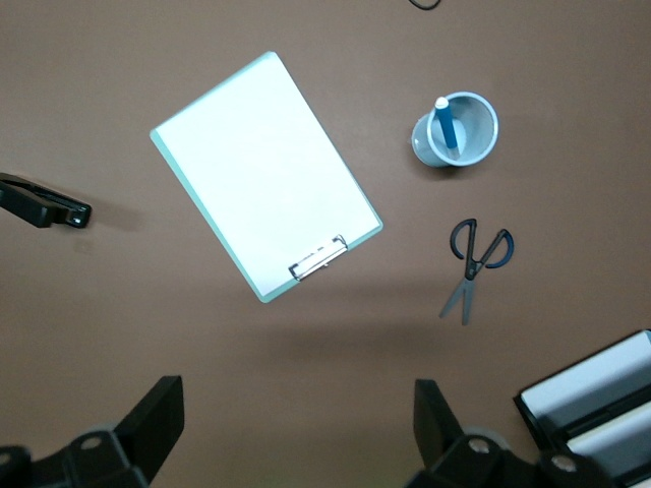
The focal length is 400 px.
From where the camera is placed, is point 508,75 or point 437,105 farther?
point 508,75

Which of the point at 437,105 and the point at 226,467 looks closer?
the point at 437,105

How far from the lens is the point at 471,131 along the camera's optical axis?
1.818ft

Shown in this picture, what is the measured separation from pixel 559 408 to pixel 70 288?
783 mm

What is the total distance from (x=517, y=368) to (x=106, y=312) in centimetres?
65.3

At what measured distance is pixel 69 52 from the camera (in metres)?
0.572

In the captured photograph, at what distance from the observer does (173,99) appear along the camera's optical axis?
57.8cm

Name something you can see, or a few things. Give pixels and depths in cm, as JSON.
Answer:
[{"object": "blue marker", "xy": [447, 128], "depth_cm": 50.9}]

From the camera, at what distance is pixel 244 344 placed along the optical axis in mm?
617

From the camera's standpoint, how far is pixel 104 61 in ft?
1.880

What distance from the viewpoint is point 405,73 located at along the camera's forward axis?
1.882 feet

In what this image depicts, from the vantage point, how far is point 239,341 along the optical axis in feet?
2.023

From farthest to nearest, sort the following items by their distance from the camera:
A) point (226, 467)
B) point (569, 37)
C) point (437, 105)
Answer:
point (226, 467)
point (569, 37)
point (437, 105)

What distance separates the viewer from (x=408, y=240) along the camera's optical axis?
599 mm

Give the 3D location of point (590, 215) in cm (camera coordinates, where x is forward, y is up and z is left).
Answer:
(59.3, 4.7, -39.9)

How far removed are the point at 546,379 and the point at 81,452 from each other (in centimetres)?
67.7

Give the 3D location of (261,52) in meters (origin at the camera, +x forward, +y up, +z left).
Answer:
(0.571, 0.283, 0.096)

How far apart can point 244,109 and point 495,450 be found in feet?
1.857
